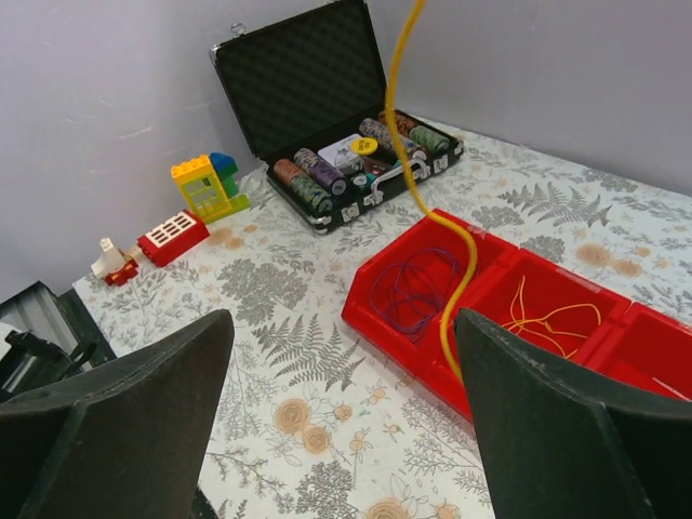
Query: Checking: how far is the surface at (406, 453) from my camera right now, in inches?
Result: approximately 16.3 in
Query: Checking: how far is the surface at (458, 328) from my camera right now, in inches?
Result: approximately 5.7 in
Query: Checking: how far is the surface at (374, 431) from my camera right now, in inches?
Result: approximately 17.2 in
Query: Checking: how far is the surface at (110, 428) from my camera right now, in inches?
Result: approximately 2.9 in
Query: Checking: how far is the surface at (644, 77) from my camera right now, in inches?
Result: approximately 21.5 in
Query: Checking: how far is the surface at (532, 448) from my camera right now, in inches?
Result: approximately 3.4 in
